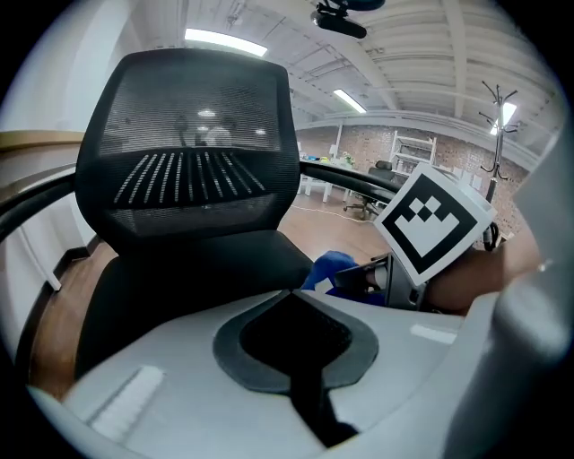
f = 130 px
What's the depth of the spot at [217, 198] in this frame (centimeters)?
approximately 27.6 cm
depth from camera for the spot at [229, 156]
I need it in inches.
approximately 10.0 in
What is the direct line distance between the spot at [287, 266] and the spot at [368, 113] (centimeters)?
approximately 503.6 cm
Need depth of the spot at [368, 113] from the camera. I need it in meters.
approximately 2.949 m
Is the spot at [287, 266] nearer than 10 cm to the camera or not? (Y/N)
N
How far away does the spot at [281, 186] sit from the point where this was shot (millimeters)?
approximately 319 mm
